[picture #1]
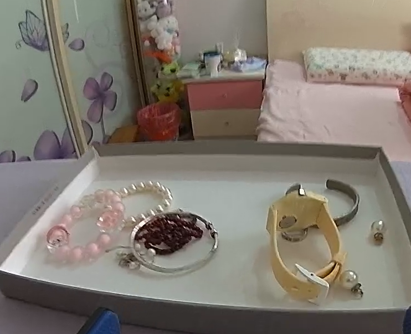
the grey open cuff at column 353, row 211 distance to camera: 26.8 cm
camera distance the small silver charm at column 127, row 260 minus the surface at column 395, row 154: -70.3 cm
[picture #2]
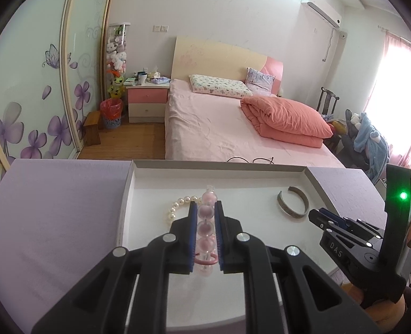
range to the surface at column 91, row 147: 129.8 cm
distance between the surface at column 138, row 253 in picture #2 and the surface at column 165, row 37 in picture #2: 206.7 cm
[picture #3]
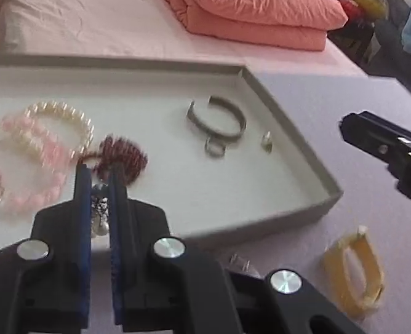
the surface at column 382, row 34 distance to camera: 193.7 cm
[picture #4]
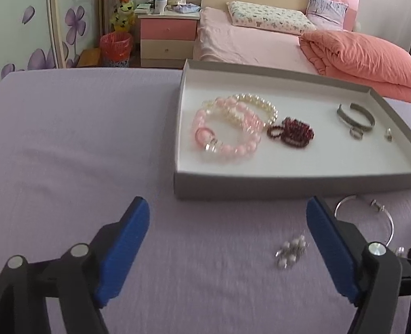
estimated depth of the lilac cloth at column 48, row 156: 22.4 cm
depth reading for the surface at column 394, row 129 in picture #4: 30.1 cm
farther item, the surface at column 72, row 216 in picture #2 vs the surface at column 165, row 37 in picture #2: the surface at column 165, row 37 in picture #2
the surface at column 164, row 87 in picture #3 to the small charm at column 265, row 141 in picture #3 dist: 12.6 cm
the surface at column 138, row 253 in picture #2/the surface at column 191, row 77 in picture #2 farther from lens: the surface at column 191, row 77 in picture #2
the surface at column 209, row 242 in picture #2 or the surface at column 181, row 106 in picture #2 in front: the surface at column 209, row 242 in picture #2
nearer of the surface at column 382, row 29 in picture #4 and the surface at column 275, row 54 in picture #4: the surface at column 275, row 54 in picture #4
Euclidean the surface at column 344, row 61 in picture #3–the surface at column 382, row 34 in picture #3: 64.3 cm
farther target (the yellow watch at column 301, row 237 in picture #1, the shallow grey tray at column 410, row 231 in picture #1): the yellow watch
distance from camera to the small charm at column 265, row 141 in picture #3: 40.3 cm
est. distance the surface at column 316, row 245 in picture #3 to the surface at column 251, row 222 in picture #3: 9.9 cm
